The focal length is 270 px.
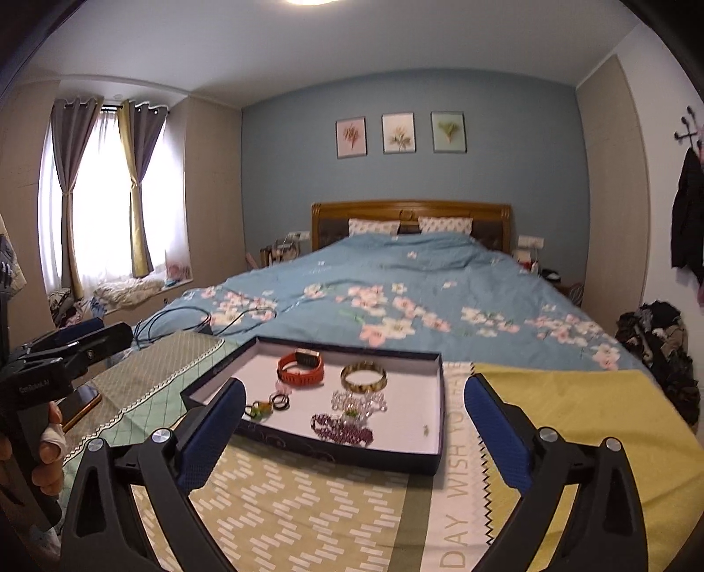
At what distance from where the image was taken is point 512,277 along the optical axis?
3.975ft

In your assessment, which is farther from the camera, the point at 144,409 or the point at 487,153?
the point at 487,153

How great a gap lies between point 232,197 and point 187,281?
1.082 meters

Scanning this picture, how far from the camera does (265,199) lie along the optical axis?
269.7cm

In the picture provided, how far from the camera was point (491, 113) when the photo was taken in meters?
1.727

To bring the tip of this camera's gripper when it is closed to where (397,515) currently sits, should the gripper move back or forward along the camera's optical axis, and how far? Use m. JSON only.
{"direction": "forward", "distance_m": 0.037}

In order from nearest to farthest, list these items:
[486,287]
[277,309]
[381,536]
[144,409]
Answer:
[381,536], [144,409], [277,309], [486,287]

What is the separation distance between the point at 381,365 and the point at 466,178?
7.298 ft

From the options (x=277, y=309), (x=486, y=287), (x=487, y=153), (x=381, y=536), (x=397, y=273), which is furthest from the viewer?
(x=487, y=153)

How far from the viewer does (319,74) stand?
190.7 cm

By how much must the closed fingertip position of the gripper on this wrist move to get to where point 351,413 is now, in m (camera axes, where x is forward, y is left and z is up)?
(0.154, 0.003, -0.084)

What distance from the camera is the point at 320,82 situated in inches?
82.44

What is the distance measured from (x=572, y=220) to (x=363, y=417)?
2620mm

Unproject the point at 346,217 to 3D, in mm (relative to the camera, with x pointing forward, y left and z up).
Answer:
(2381, 64, 795)

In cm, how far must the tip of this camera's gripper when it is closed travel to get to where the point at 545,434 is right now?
9.0

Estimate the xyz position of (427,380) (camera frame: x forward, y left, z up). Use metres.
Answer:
(0.351, -0.101, -0.103)

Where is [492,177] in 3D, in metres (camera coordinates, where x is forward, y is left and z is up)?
(1.932, -1.205, 1.103)

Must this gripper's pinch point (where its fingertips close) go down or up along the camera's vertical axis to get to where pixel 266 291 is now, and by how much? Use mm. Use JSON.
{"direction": "up", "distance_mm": 98}

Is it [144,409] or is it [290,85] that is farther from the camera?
[290,85]

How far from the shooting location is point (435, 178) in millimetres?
2105

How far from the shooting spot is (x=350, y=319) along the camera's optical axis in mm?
687

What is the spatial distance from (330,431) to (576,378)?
36.1cm

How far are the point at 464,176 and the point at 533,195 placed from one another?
65.4 centimetres

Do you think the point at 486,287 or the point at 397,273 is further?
the point at 397,273

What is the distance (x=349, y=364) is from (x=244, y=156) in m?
3.143

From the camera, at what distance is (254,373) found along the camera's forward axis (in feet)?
1.242

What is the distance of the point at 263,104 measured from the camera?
7.711ft
